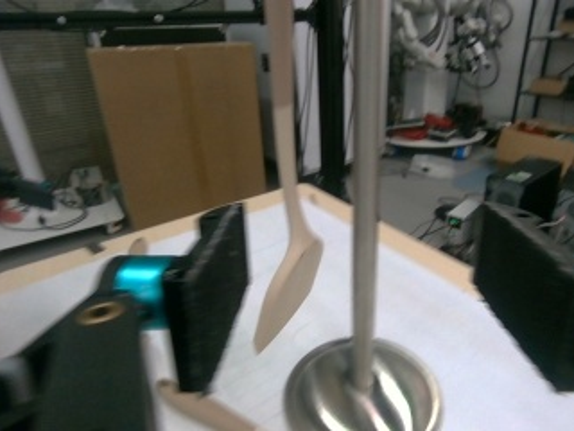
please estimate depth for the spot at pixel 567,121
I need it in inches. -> Roughly 108 inches.
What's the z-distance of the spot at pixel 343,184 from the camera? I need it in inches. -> Around 66 inches.
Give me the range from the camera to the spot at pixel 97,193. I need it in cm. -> Roughly 223 centimeters.
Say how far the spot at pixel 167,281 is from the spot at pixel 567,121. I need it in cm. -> 350 centimeters
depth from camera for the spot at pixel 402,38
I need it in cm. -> I'd say 255 centimeters.
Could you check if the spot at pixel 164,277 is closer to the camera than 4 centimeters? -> no
